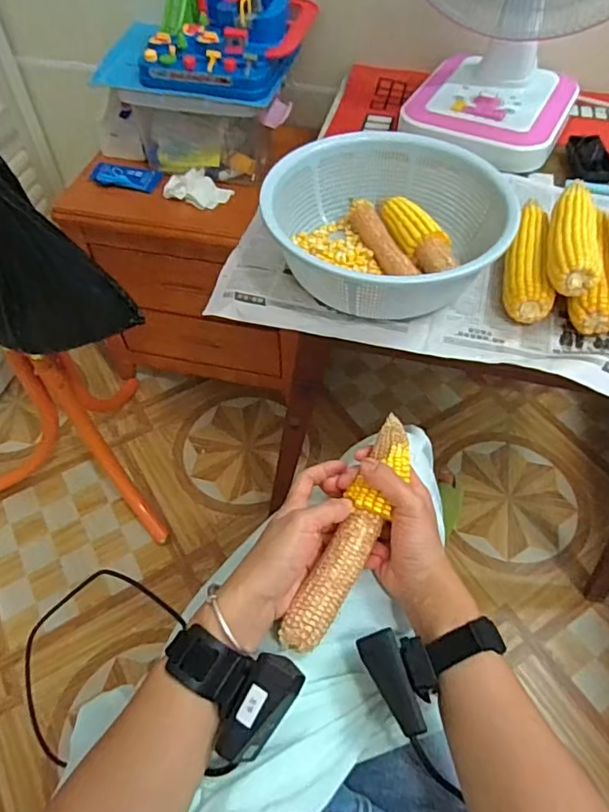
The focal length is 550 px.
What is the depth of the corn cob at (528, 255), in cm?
68.0
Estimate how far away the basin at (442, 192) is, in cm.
69.5
